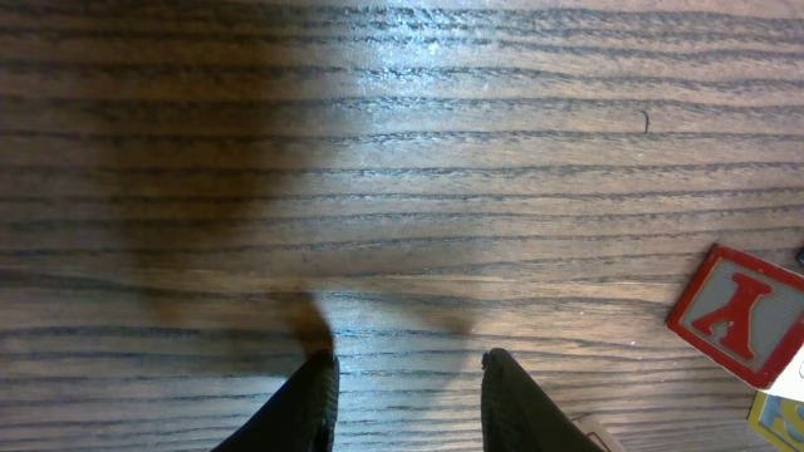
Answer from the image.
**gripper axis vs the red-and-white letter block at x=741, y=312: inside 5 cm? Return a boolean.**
False

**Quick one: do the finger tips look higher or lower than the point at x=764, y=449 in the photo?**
Higher

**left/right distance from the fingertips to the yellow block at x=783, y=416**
Right: 13.8 cm

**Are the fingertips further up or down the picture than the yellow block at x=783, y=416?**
Up

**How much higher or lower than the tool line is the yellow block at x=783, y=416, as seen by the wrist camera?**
Down: 5.4 cm

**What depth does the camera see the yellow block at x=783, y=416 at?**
14.7 cm

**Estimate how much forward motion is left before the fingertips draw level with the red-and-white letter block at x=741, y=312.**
1.6 cm

